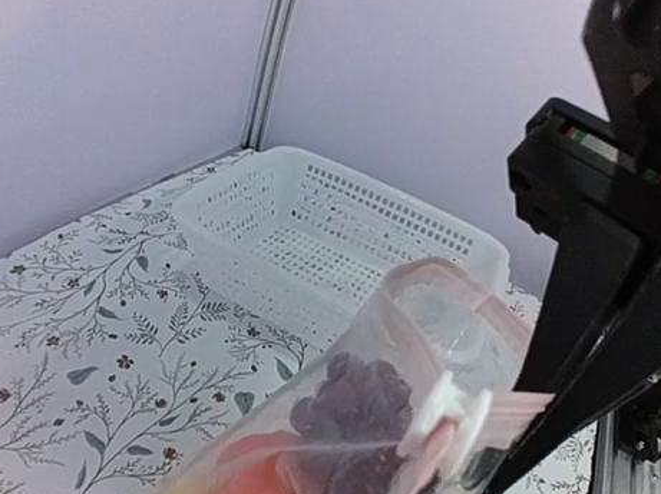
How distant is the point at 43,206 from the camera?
0.556 meters

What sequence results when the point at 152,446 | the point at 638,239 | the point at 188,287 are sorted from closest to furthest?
1. the point at 638,239
2. the point at 152,446
3. the point at 188,287

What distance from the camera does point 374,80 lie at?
0.781m

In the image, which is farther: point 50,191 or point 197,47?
point 197,47

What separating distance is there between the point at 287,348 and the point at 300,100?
51.3 cm

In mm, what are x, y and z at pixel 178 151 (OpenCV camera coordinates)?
(-250, -159, 770)

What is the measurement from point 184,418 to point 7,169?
1.159 ft

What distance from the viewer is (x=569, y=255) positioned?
0.370ft

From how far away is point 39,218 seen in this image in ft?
1.826

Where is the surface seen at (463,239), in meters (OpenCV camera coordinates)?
(0.174, -0.010, 0.624)

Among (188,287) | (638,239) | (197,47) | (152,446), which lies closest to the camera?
(638,239)

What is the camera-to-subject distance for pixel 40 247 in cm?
53.5

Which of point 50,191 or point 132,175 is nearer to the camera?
point 50,191

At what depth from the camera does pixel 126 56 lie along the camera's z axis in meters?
0.570

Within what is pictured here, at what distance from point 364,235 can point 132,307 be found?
0.330 m

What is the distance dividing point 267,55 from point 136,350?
0.591 metres

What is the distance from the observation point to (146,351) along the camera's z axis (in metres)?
0.458

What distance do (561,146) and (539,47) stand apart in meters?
0.626

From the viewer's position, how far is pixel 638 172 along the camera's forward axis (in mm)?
112

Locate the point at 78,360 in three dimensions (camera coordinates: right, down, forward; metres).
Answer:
(-0.246, 0.106, 0.424)

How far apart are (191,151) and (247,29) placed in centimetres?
22.6

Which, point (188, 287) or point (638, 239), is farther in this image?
point (188, 287)

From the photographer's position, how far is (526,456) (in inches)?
4.22
